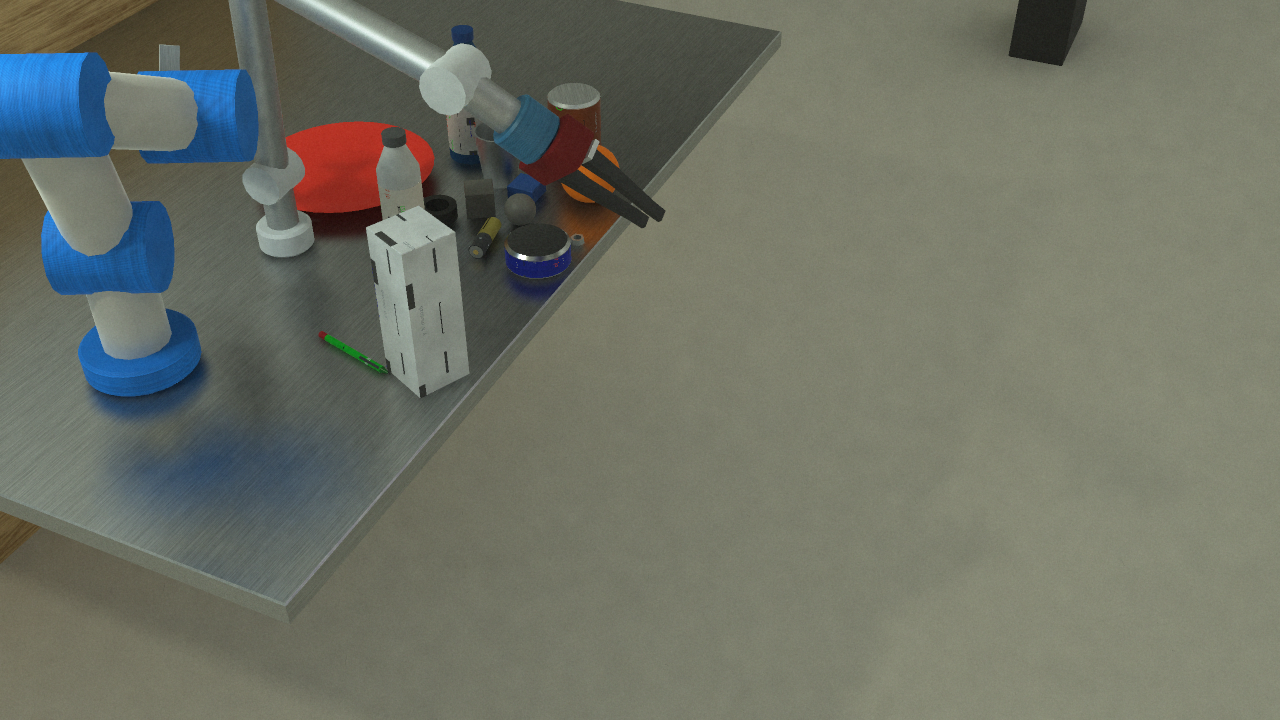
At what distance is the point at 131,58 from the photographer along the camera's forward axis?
2184 mm

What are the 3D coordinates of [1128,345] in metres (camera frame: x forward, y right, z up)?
(2.871, 1.052, 0.031)

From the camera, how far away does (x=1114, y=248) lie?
316.3cm

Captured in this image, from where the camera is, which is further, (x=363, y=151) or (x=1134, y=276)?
(x=1134, y=276)

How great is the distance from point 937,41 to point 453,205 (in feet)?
8.633

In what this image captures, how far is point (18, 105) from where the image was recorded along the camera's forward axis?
1238 mm

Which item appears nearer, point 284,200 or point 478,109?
point 478,109

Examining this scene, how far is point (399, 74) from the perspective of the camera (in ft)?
7.025

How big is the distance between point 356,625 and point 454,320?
95.9 centimetres

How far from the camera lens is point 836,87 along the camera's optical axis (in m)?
3.803

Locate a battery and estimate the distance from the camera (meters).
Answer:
(485, 237), 1.736 meters

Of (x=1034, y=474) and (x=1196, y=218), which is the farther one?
(x=1196, y=218)

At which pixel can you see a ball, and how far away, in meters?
(520, 209), 1.765 meters

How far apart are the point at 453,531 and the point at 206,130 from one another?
116.9cm

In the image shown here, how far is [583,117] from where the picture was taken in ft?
6.039

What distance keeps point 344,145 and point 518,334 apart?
1.727ft

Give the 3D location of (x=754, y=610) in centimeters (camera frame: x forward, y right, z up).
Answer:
(229.0, 19.7, -43.0)

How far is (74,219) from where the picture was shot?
1.366 meters

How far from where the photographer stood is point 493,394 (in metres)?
2.739
